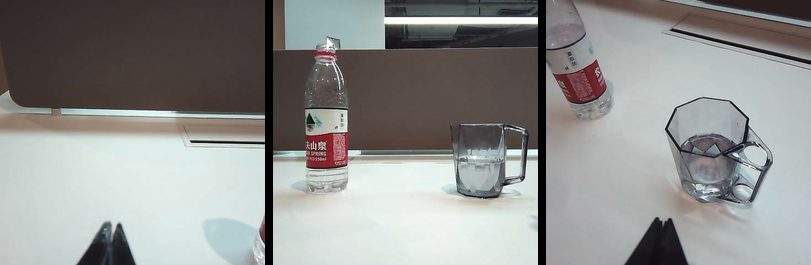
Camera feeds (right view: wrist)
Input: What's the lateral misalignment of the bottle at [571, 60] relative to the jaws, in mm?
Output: left 150 mm
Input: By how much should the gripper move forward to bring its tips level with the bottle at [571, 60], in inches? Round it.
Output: 10 in
